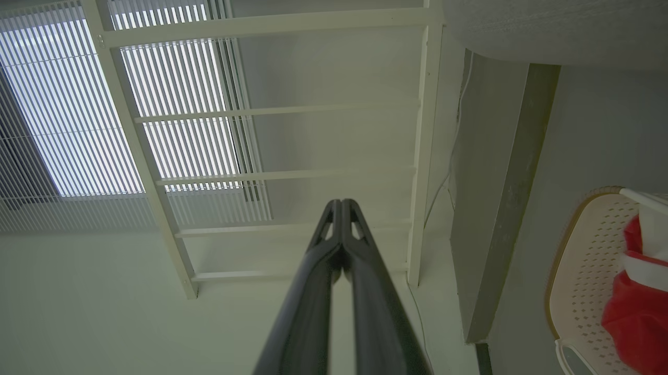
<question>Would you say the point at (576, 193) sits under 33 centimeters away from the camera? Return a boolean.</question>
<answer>false</answer>
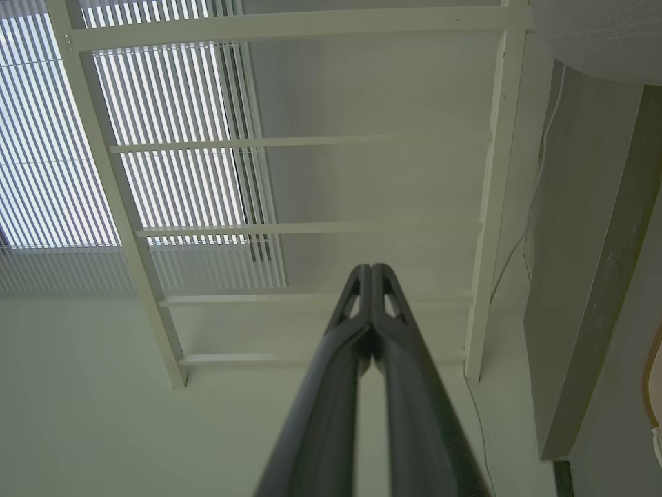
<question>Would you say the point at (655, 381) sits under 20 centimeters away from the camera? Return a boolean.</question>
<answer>false</answer>
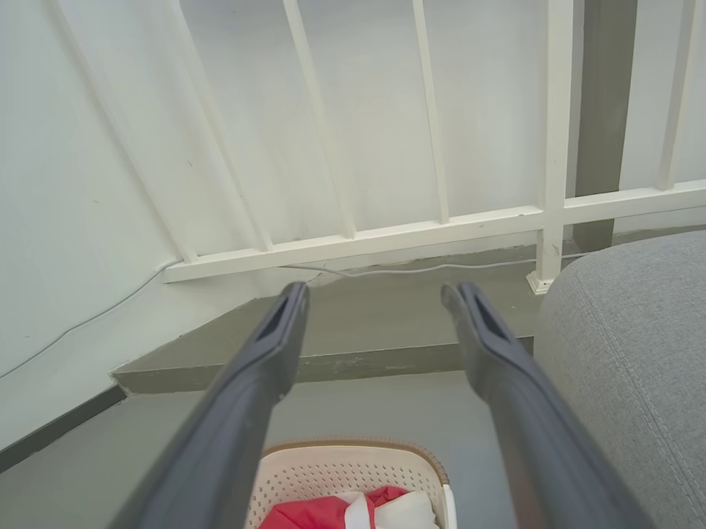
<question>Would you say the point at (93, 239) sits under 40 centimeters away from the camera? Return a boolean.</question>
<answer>false</answer>
